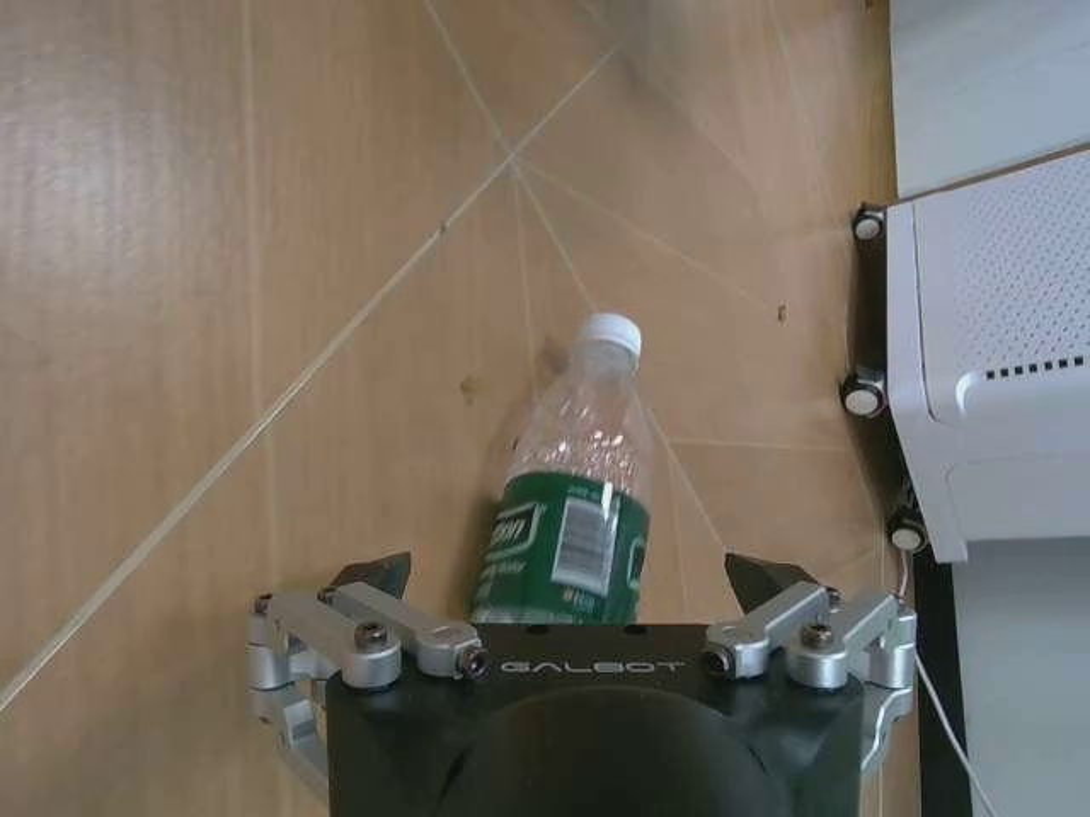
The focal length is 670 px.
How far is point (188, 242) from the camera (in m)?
0.19
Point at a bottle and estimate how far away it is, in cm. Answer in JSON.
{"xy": [566, 552], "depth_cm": 23.9}
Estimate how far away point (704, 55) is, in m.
0.63
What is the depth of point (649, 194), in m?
0.47
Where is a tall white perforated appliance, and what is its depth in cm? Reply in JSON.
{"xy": [985, 256], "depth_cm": 95.5}
